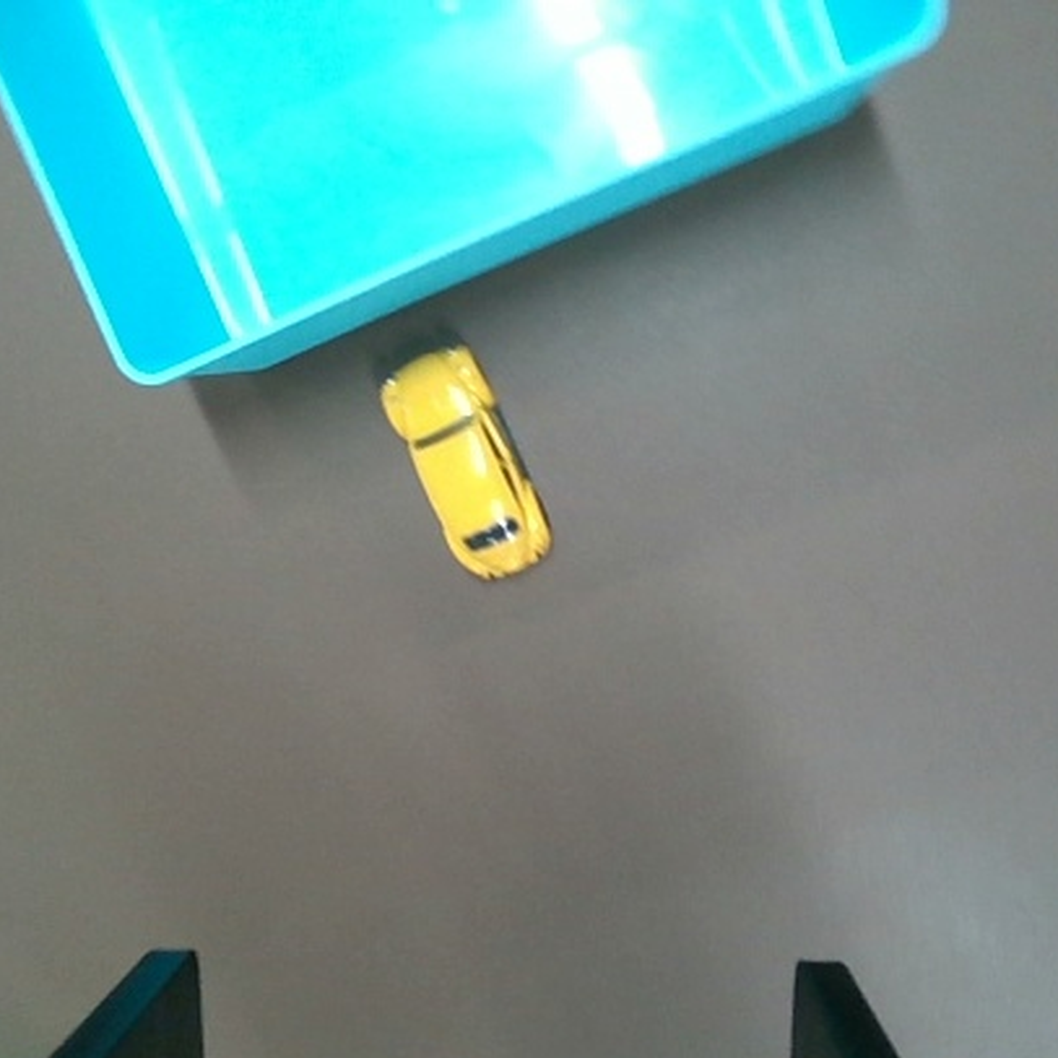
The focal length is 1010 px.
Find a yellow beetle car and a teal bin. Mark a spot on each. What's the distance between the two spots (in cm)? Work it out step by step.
Yellow beetle car: at (435, 391), depth ≈ 44.8 cm
Teal bin: at (269, 175), depth ≈ 46.3 cm
Difference in the image plane ≈ 13.1 cm
Depth difference = 46.3 − 44.8 = 1.5 cm
Total distance = √(difference in the image plane² + depth difference²) = √(13.1² + 1.5²) = 13.2 cm
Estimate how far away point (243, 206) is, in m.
0.466
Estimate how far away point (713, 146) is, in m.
0.372
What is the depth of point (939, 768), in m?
0.490
